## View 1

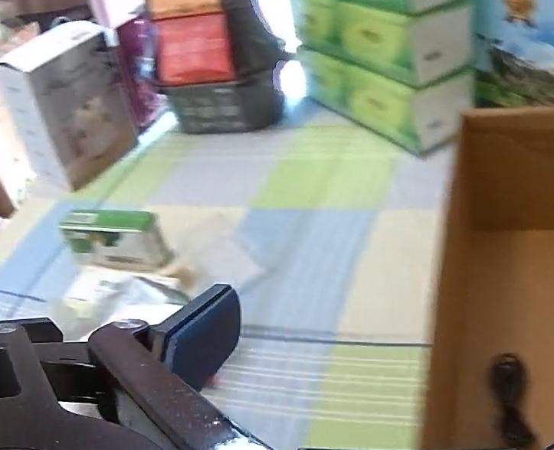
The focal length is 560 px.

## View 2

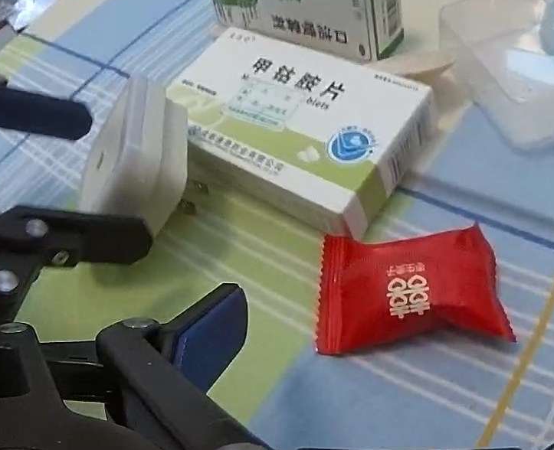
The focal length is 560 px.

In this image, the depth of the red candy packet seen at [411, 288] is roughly 18.3 cm.
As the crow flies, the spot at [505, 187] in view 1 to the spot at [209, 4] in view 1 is 42.1 cm.
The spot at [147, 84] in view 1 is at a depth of 82.9 cm.
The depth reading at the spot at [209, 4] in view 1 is 66.9 cm.
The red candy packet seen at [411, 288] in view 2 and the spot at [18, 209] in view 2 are 12.7 cm apart.
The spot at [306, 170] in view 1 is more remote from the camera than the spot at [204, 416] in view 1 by 60.5 cm.
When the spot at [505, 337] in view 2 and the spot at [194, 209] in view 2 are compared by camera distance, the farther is the spot at [194, 209] in view 2.
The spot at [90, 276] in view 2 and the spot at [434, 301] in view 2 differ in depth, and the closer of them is the spot at [434, 301] in view 2.
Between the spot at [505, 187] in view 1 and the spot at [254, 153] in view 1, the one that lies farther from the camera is the spot at [254, 153] in view 1.
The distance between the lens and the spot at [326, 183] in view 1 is 64.7 cm.
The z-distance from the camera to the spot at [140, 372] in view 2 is 8.4 cm.
